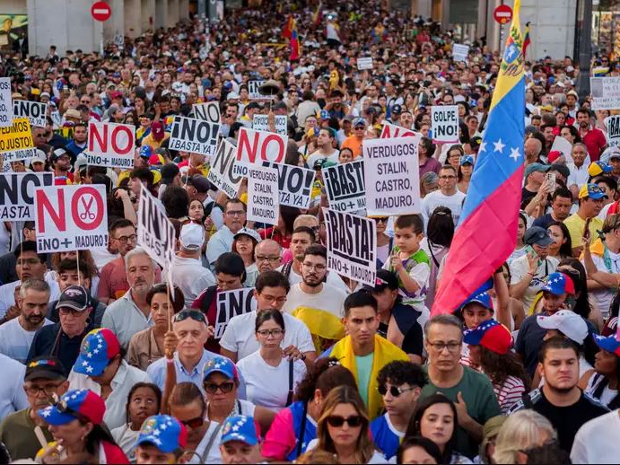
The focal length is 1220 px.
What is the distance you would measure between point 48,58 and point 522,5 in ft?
54.8

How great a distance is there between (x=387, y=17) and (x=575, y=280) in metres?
62.7

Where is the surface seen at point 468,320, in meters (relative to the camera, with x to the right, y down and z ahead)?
(1.11, 0.62, 8.51)

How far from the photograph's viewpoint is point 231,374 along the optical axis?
24.0 feet

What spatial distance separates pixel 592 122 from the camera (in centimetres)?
2092

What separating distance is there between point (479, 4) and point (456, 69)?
2981 centimetres

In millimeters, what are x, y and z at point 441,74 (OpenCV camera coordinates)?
(3816, -4582, 35119)

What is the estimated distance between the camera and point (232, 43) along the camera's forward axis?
175 feet

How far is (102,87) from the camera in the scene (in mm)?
30602

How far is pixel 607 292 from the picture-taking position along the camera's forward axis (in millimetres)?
10458

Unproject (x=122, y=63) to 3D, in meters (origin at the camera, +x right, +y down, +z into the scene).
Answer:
(-6.05, -5.45, 39.25)

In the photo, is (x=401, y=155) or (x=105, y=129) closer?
(x=401, y=155)

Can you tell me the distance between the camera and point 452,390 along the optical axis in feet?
23.8

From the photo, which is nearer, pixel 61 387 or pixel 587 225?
pixel 61 387

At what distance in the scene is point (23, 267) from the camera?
10.4 metres

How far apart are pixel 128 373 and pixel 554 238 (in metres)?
4.45

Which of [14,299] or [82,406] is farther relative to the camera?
[14,299]

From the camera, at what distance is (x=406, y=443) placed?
6.23 m

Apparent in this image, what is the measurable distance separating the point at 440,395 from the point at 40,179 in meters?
6.12

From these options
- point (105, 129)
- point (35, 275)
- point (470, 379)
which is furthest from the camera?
point (105, 129)

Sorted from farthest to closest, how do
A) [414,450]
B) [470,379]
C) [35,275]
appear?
[35,275], [470,379], [414,450]

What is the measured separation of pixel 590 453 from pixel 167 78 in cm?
2604

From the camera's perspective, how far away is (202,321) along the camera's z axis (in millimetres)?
7961
